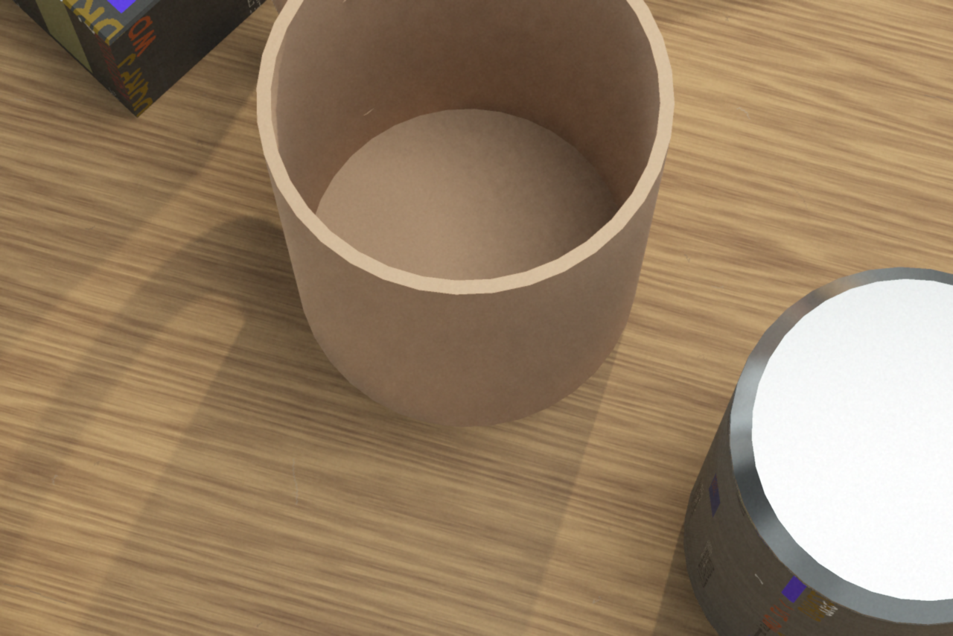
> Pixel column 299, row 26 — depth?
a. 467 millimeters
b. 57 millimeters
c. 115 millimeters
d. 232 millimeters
a
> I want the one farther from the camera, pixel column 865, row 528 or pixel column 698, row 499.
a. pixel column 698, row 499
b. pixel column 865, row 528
a
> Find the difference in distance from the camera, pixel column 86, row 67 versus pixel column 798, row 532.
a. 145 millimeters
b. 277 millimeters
a
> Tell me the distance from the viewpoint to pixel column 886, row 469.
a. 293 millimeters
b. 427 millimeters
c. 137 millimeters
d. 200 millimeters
b
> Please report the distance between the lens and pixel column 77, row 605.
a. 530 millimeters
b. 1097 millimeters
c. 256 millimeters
a
